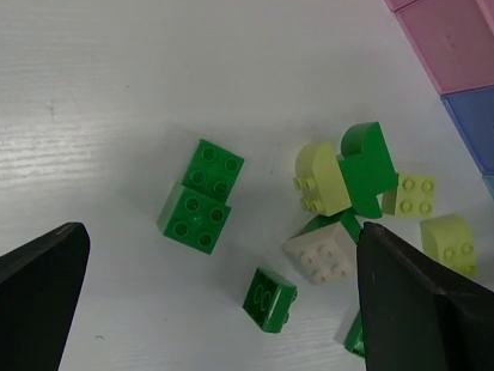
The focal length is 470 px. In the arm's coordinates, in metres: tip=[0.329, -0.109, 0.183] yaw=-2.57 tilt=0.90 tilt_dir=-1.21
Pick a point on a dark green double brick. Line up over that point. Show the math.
Dark green double brick: pixel (270, 296)
Spot straight below the gripper: (154, 205)
Error right in the picture ≈ 0.071 m
Error up in the picture ≈ -0.056 m
Picture right, in the arm's axes = (cos(yaw), sin(yaw)) = (cos(-2.57), sin(-2.57)) = (-0.841, -0.541)
Picture up, in the arm's axes = (-sin(yaw), cos(yaw)) = (0.541, -0.841)
Move = error right * picture right + error up * picture up = 0.071 * (-0.841, -0.541) + (-0.056) * (0.541, -0.841) = (-0.090, 0.009) m
Target = tip + move = (0.329, -0.109) + (-0.090, 0.009) = (0.239, -0.100) m
Length of the move = sqrt((-0.090)^2 + 0.009^2) = 0.090 m
Lined up before moving (within 0.02 m)? 0.090 >= 0.02, so no
